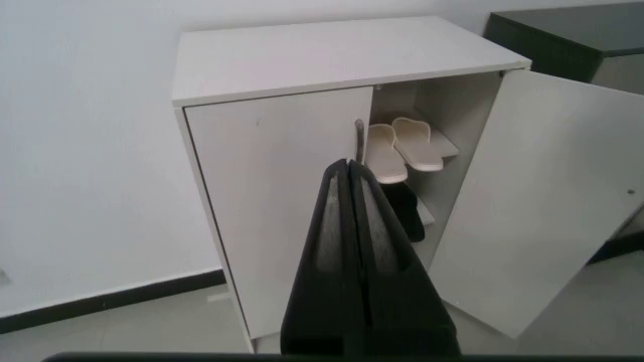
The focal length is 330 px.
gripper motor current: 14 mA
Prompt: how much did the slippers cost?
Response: can't tell from the photo

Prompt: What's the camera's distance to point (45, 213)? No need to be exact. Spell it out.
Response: Twenty-eight inches.

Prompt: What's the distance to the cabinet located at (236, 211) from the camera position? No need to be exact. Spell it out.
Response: Nineteen inches.

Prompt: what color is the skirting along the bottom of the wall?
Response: black

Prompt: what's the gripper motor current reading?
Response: 14 mA

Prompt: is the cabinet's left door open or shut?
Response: The left door is shut.

